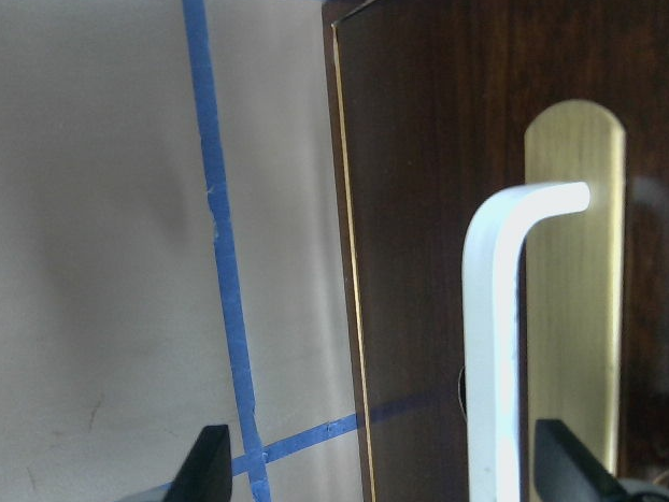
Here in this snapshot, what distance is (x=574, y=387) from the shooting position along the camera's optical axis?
138mm

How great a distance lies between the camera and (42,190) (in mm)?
214

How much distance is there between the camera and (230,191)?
0.25m

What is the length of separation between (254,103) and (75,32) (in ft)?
0.27

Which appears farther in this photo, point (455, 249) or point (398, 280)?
point (398, 280)

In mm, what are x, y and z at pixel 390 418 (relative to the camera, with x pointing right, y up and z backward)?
(30, -88, -262)

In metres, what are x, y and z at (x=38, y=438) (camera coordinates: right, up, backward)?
(-0.133, -0.084, -0.225)

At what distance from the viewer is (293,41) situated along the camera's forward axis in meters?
0.25

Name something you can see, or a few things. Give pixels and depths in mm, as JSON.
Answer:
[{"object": "brass plate", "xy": [573, 274], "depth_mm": 134}, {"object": "drawer", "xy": [425, 210], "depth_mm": 205}, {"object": "pale bent handle", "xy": [494, 349], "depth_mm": 123}]

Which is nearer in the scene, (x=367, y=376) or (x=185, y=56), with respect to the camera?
(x=185, y=56)

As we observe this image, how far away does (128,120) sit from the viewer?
225 millimetres

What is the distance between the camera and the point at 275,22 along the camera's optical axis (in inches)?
9.77

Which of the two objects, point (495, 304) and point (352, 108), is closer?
point (495, 304)

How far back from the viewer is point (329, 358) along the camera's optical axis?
0.29 m

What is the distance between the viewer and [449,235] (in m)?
0.19

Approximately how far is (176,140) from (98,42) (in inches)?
1.99

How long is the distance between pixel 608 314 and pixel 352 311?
16.6 cm

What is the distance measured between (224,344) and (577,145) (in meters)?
0.19
